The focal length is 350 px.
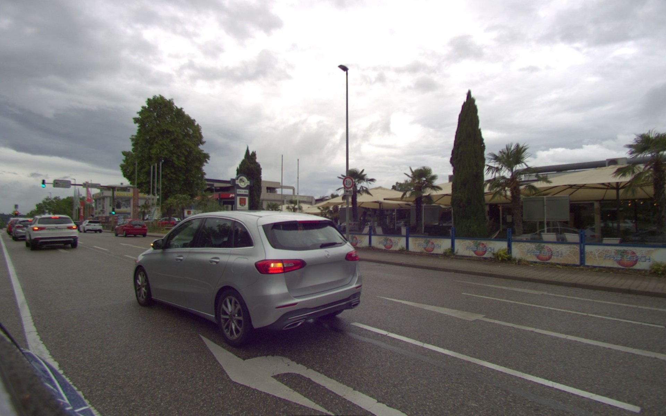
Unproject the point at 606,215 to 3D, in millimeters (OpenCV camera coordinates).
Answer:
(15462, 475, 19224)

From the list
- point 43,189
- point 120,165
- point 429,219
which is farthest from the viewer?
point 120,165

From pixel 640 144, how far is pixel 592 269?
374cm

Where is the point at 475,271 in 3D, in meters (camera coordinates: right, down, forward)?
(4.32, 1.85, 10.13)

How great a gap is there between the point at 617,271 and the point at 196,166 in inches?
1880

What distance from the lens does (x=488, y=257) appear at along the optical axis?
1225cm

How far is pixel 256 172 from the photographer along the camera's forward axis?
96.5 ft

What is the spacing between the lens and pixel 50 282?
7.92 meters

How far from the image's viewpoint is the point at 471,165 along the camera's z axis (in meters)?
14.3

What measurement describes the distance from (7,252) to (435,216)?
771 inches

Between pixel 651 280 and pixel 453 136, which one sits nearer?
pixel 651 280

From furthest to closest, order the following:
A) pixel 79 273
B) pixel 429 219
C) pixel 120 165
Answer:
pixel 120 165
pixel 429 219
pixel 79 273

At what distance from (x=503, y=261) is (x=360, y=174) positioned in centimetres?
823

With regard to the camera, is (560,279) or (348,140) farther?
(348,140)

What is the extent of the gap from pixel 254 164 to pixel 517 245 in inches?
882

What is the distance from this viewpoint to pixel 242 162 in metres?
29.8

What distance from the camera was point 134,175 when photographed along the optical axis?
47.9 metres

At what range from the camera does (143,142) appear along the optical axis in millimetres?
46285

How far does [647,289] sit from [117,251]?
1833 cm

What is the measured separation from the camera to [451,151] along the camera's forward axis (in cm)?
1485

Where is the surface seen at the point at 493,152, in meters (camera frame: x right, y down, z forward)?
(6.38, -2.03, 13.34)

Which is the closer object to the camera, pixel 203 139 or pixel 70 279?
pixel 70 279

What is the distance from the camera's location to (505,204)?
22.7 meters
